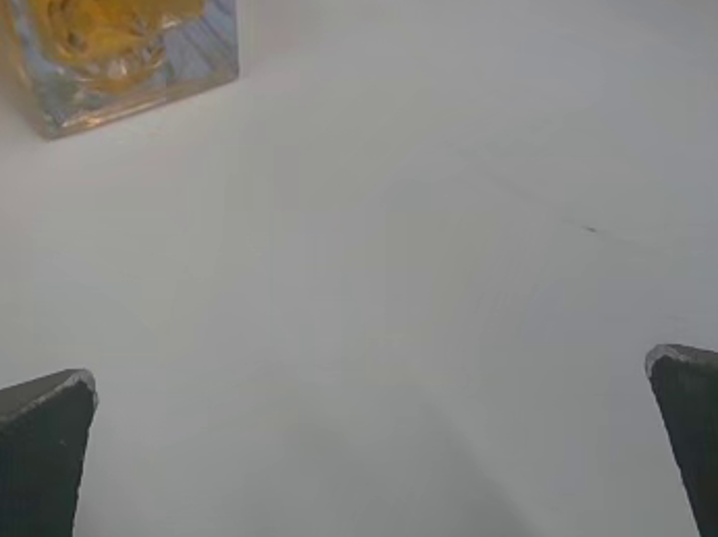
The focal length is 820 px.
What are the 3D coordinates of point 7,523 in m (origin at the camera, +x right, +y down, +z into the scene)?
(-0.031, 0.023, 0.070)

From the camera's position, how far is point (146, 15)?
7.28 inches

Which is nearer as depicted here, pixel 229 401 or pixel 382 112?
pixel 229 401

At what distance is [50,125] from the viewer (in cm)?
18.9

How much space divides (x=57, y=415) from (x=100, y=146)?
0.397ft

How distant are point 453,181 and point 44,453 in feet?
0.434

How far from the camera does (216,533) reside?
13.6 cm

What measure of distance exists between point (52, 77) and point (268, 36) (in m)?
0.067

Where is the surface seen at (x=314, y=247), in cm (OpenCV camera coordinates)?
(-1.0, -0.4, 17.9)

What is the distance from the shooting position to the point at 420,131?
0.206m

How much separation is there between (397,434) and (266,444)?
0.079ft

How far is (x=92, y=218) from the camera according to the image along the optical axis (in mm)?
181

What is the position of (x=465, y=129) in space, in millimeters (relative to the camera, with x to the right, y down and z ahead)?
(26, -34, 207)

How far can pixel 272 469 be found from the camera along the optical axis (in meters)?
0.144

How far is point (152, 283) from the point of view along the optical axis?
170 millimetres

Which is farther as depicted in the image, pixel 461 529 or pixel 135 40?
pixel 135 40

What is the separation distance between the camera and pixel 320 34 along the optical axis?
0.752 feet

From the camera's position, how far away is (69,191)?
0.607ft
